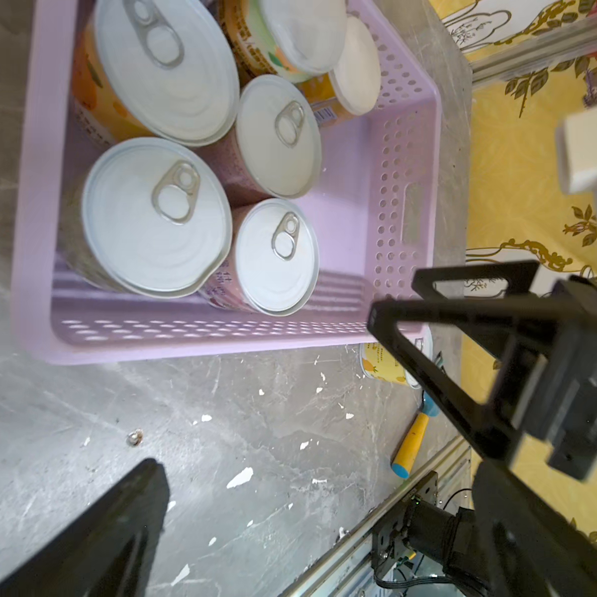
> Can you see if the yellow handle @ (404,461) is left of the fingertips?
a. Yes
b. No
b. No
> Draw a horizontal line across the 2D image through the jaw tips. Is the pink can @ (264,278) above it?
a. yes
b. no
a. yes
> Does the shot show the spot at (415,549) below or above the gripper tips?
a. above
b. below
b. below
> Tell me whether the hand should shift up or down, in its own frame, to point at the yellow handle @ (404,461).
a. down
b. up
a. down
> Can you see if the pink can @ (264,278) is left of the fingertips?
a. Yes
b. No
a. Yes
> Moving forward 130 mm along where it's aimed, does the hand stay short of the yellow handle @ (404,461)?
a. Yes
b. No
a. Yes
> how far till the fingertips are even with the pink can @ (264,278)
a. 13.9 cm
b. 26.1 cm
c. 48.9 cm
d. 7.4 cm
a. 13.9 cm
